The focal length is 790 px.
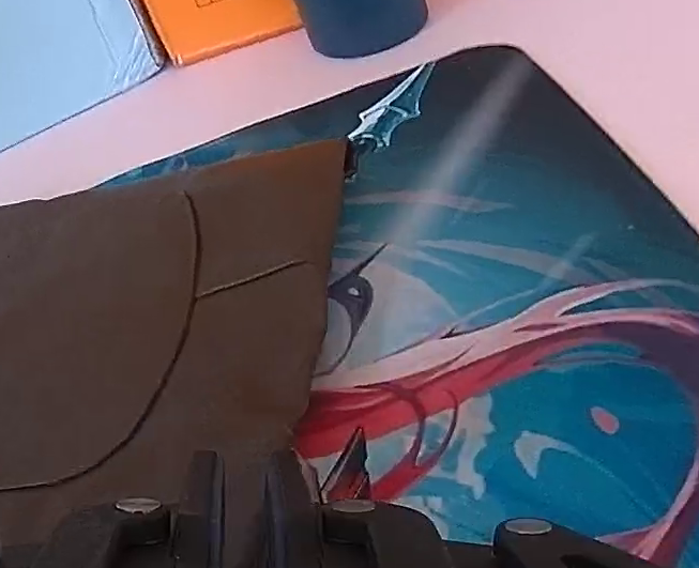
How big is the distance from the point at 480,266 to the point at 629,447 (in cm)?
8.4

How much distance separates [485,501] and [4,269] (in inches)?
8.72

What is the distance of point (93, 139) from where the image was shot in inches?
16.81

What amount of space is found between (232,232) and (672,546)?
175 millimetres

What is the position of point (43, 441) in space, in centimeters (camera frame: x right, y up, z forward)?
(-9.2, -4.8, 22.7)

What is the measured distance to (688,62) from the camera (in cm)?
31.0

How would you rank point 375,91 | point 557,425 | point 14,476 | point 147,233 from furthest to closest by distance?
point 375,91 > point 147,233 > point 14,476 > point 557,425

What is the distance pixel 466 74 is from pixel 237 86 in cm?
13.4

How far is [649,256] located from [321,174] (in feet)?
0.376

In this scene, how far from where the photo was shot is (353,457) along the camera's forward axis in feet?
0.677

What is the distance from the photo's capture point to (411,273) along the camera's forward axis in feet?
0.842

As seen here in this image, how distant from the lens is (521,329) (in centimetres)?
22.4

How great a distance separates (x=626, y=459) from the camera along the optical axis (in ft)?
0.595

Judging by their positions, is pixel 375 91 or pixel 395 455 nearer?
pixel 395 455

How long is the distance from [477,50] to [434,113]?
0.058m

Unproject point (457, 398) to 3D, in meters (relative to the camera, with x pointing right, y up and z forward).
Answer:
(0.029, -0.030, 0.211)

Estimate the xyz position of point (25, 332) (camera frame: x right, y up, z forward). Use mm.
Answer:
(-116, -18, 272)

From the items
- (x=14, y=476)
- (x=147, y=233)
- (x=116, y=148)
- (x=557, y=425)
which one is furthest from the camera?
(x=116, y=148)

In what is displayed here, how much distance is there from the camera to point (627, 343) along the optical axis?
20.8cm

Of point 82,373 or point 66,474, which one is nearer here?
point 66,474

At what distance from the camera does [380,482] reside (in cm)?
19.8

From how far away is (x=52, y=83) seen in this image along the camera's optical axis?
450 millimetres
